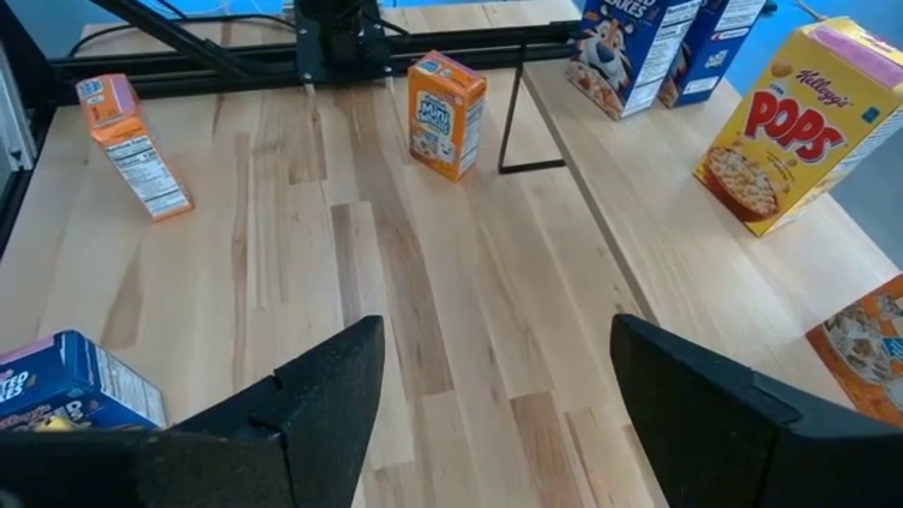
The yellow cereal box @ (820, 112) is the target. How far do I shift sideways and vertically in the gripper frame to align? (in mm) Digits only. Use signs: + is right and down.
(+204, -41)
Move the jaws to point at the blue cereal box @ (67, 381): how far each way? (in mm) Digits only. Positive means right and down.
(-243, +108)
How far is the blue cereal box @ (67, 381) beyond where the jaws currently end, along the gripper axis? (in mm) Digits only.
127
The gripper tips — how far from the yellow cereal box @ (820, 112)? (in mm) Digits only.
279
